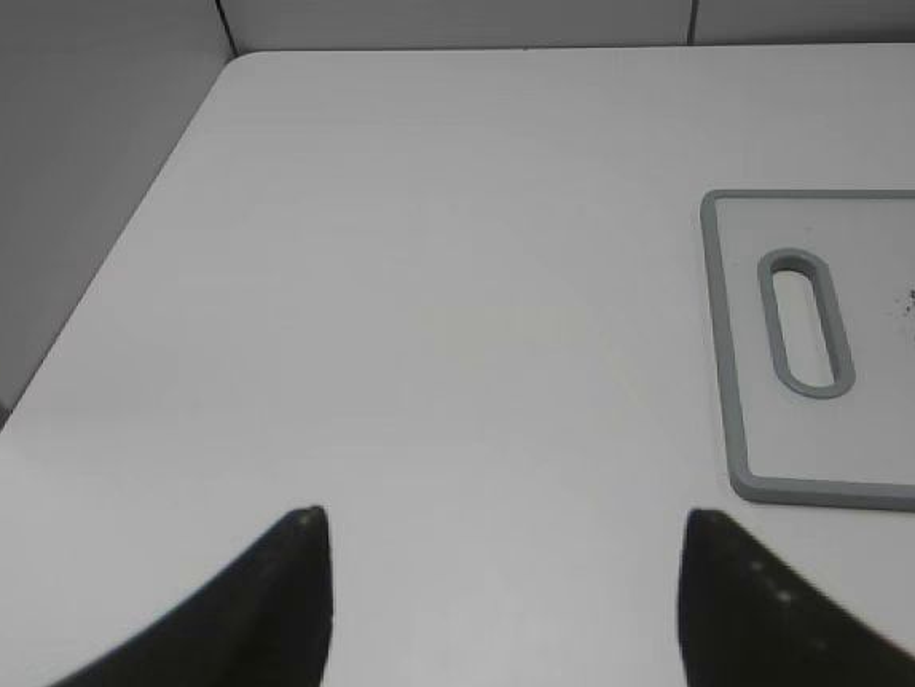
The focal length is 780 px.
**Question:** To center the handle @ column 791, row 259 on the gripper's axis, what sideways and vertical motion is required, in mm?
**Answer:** Shift 178 mm right and 37 mm down.

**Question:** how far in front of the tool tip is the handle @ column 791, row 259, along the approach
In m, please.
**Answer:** Looks like 0.37 m.

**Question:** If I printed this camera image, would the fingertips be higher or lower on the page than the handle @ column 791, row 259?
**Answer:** The fingertips are lower in the camera image.

